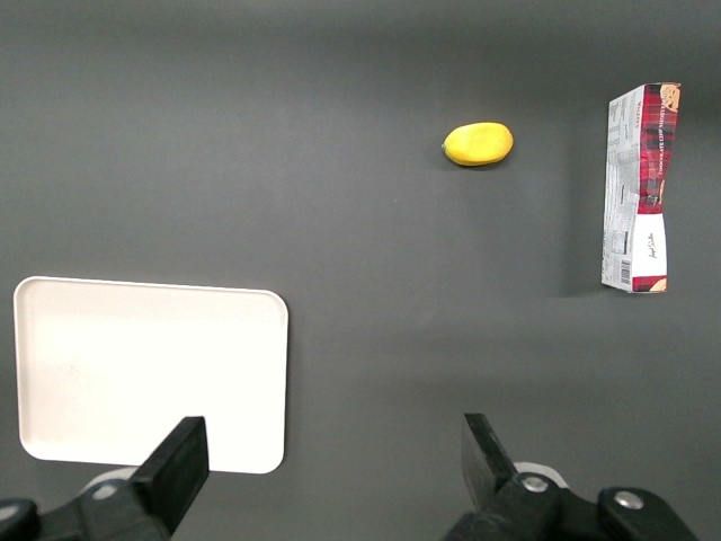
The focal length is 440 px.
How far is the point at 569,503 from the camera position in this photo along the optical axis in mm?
101

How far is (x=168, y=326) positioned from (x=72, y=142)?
0.27 m

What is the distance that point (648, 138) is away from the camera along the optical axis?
481mm

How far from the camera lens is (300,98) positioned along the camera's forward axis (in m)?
0.55

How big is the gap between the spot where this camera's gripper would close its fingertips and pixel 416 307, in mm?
420

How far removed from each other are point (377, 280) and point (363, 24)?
0.32 metres

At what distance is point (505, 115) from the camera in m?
0.55

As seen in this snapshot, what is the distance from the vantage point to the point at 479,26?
21.25 inches

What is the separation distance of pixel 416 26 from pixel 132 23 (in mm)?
354

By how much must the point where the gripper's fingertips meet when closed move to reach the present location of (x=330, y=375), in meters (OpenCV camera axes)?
(-0.032, 0.081, 0.425)

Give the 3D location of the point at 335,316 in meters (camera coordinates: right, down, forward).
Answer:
(-0.038, 0.053, 0.579)

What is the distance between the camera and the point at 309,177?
561mm

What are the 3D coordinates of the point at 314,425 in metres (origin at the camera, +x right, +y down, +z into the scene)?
(-0.067, 0.204, 0.597)

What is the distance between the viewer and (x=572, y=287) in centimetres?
56.6

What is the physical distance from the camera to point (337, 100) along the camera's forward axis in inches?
21.70

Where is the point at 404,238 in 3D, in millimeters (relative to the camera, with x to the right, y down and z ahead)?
(53, -49, 566)

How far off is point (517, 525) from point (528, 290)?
51.9 cm

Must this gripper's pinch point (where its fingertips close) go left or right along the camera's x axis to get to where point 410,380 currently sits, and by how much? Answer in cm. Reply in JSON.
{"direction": "right", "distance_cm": 7.5}

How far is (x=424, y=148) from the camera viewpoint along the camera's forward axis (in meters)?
0.56

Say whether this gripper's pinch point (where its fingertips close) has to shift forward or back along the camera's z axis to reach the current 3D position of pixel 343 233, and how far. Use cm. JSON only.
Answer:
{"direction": "forward", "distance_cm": 40.4}

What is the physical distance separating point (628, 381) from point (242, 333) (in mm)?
516

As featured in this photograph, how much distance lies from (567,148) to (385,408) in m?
0.41
